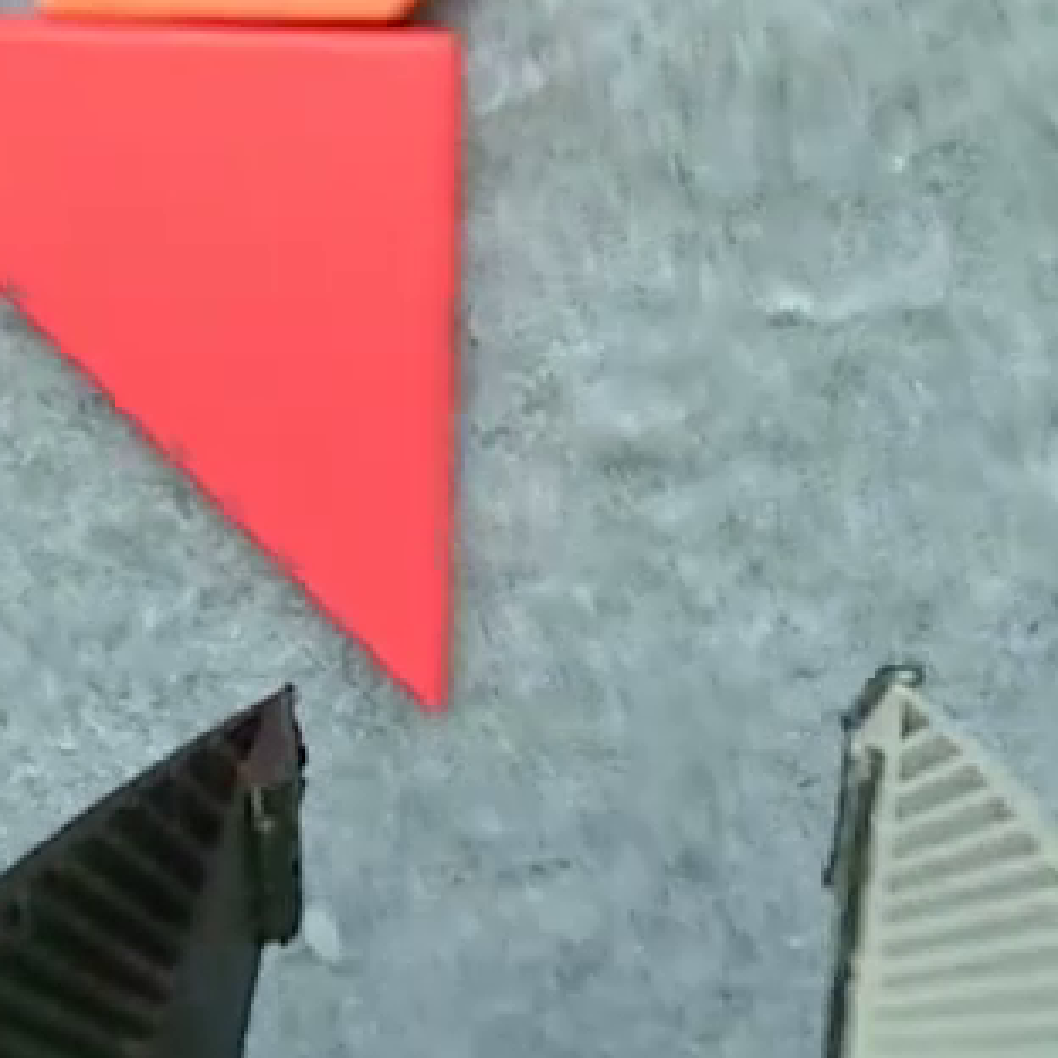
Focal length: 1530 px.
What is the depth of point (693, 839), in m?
0.174
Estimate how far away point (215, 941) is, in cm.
10.9
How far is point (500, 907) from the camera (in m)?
0.179
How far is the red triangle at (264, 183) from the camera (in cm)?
14.9
